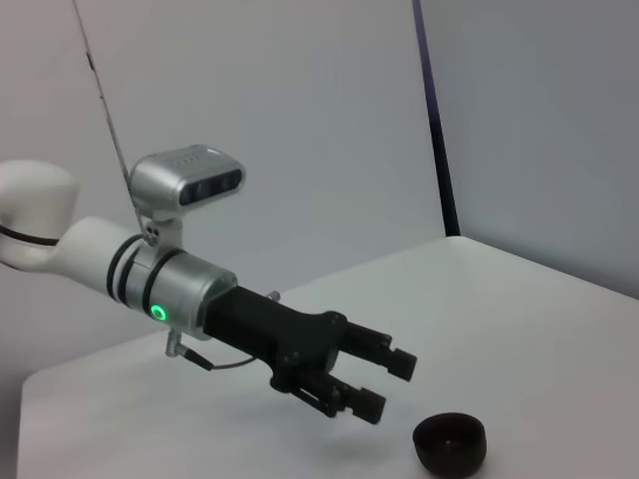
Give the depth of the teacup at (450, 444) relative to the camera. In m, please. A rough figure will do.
0.51 m, roughly.
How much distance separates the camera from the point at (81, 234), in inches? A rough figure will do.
Maybe 22 in.
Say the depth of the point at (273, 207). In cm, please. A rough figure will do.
Depth: 90 cm.
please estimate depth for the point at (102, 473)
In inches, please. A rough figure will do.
It's 24 in away.
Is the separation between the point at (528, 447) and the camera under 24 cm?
No
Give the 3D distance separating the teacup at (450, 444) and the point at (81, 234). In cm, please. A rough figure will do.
Close to 32 cm.
